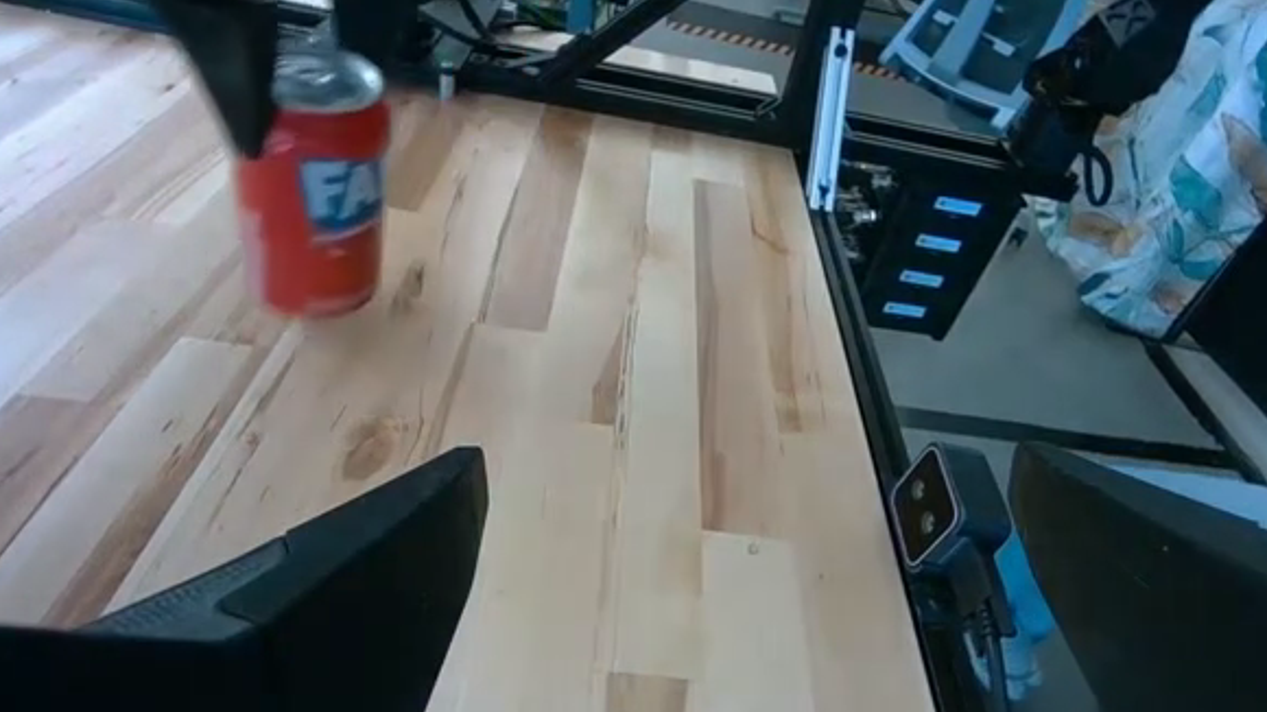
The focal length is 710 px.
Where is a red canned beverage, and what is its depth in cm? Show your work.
Position in the image: (313, 182)
Edges: (301, 316), (321, 50)
Apparent size = √((321 - 301)² + (316 - 50)²) = 267 px
Actual size ≈ 12.4 cm
Depth = focal length · actual size / apparent size = 710 · 12.4 / 267 = 33.0 cm
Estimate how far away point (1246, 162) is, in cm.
188.7
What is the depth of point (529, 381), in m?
0.38
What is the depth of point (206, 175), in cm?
45.6
